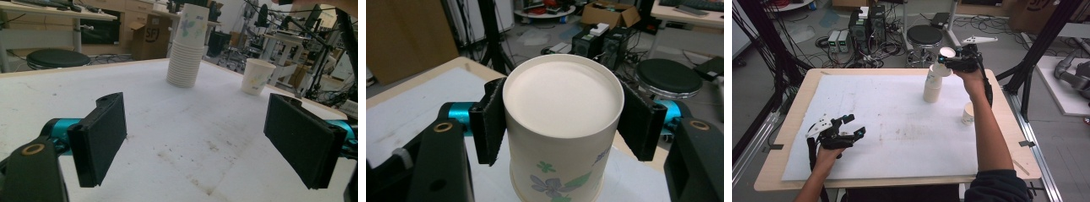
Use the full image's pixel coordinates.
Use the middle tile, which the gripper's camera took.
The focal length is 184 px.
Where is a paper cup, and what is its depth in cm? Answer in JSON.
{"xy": [562, 126], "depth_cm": 7.7}
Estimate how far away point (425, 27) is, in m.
1.59
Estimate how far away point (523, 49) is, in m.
2.15
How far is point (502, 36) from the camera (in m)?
2.38
